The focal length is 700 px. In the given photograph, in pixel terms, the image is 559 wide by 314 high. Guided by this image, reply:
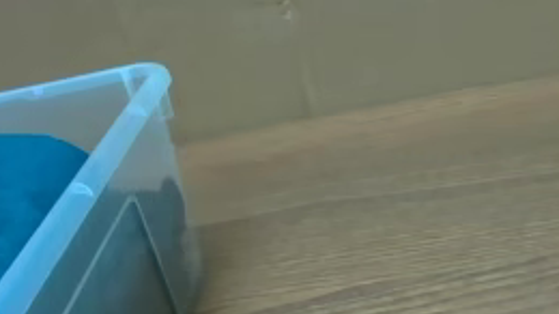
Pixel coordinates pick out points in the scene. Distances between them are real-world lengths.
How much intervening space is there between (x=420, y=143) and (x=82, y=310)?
32.4 centimetres

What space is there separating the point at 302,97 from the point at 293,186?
5.18 inches

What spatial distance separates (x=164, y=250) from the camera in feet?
1.346

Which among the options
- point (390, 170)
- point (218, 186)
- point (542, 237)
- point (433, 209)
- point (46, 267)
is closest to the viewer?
point (46, 267)

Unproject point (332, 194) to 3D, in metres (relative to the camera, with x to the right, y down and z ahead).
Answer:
(0.041, 0.027, 0.518)

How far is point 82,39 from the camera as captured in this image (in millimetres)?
662

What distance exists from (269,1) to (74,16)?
0.177 metres

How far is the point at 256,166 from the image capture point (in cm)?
59.8

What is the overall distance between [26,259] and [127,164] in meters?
0.103

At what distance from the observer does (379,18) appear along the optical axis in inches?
24.05

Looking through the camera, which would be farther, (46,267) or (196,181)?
(196,181)

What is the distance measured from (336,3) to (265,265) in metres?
0.260

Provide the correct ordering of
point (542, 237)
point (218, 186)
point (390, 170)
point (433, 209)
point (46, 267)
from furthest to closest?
point (218, 186), point (390, 170), point (433, 209), point (542, 237), point (46, 267)

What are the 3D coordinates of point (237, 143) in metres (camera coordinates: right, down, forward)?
(-0.035, -0.013, 0.649)

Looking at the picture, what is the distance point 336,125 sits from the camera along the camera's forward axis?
626 millimetres

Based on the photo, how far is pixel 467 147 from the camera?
1.719 ft

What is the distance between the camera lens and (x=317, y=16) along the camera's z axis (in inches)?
24.35

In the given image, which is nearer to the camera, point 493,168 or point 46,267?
point 46,267

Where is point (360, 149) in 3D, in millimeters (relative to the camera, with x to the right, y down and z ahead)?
(68, -6, 574)

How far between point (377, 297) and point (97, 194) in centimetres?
17.2

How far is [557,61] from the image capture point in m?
0.603

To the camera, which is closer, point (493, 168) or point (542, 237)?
point (542, 237)

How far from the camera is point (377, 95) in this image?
642 millimetres
